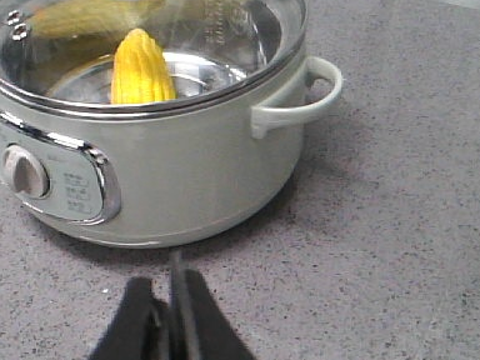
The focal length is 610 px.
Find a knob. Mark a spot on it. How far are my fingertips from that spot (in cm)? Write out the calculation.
Where the fingertips would meet: pixel (170, 323), depth: about 11.7 cm
Knob: pixel (24, 171), depth: about 40.4 cm
Ahead = object depth - fingertip depth = 40.4 - 11.7 = 28.7 cm
Right of the fingertips: about -8.9 cm
Down from the fingertips: about -2.0 cm
Straight-line distance = sqrt(ahead^2 + right^2 + down^2) = sqrt(28.7^2 + (-8.9)^2 + (-2.0)^2) = 30.1 cm
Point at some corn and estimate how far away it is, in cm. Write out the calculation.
Location: (140, 80)
Edges: (114, 66), (166, 66)
Apparent size = 166 - 114 = 52 px
Actual size: about 4.2 cm
Distance = focal length * actual size / apparent size = 610 * 4.2 / 52 = 49.3 cm
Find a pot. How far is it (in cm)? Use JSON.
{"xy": [149, 174], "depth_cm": 38.3}
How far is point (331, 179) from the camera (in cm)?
50.1
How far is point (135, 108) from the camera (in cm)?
35.8
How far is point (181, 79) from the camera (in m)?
0.51
